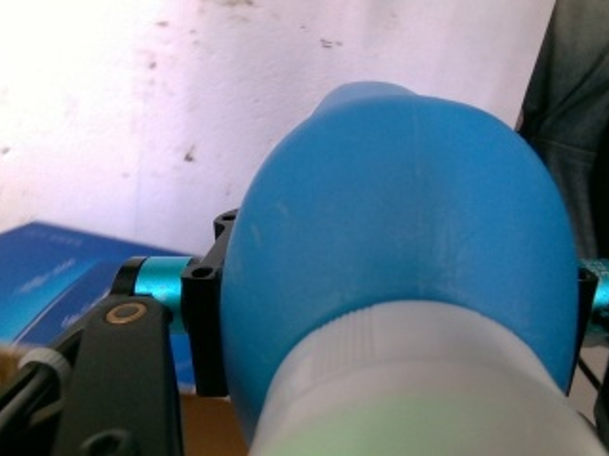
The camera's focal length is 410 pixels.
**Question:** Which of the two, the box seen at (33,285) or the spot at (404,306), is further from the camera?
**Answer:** The box seen at (33,285).

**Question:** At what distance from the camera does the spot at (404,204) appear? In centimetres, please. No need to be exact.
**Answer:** 7 cm.

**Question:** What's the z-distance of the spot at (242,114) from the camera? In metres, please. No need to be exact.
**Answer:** 0.34 m.

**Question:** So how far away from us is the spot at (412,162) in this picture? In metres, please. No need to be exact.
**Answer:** 0.07 m.

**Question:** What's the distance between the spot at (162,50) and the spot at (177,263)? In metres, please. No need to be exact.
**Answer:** 0.29 m.

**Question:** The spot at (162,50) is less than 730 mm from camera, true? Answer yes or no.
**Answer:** Yes.

